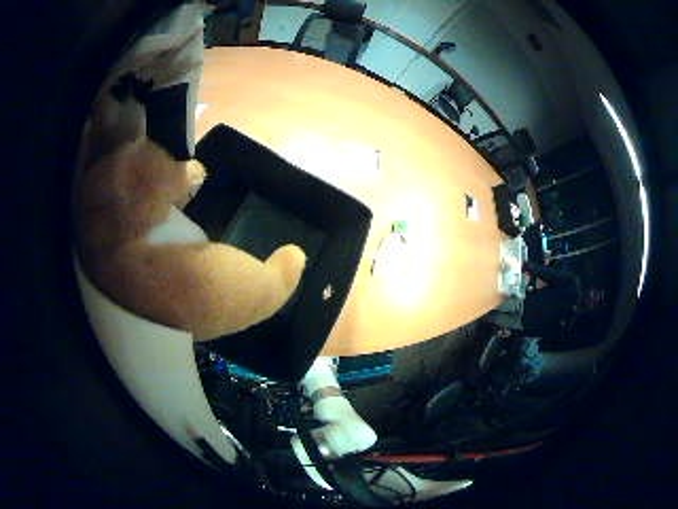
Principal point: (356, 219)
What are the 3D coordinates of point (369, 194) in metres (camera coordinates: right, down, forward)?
(0.040, -0.088, 0.589)

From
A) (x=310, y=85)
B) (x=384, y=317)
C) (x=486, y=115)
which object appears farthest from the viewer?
(x=486, y=115)

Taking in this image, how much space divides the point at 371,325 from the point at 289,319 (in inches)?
10.81

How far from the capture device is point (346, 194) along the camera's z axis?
21.9 cm

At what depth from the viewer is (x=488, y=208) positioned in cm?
103.8

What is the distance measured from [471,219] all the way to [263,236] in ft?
3.55

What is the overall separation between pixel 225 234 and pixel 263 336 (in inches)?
11.30

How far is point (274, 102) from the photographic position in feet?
1.68

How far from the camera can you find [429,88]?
1.97 metres

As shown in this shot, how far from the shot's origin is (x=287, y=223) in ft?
1.44

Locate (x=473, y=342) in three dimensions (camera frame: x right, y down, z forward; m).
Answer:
(1.802, 1.966, 1.681)

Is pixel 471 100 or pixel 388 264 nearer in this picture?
pixel 388 264

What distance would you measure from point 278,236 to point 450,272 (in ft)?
2.46

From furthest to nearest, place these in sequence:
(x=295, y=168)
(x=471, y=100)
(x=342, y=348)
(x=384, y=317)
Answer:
(x=471, y=100), (x=384, y=317), (x=342, y=348), (x=295, y=168)

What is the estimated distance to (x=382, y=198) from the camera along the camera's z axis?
0.61 metres

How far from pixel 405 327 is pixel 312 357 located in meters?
0.50

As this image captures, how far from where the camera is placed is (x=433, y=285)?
24.23 inches

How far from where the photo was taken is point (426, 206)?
2.314 feet

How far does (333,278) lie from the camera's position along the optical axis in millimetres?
253

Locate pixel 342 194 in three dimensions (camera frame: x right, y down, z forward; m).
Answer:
(-0.024, -0.033, 0.221)

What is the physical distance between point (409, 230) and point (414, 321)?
0.37 metres

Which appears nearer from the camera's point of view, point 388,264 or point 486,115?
point 388,264

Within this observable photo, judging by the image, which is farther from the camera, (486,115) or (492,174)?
(486,115)
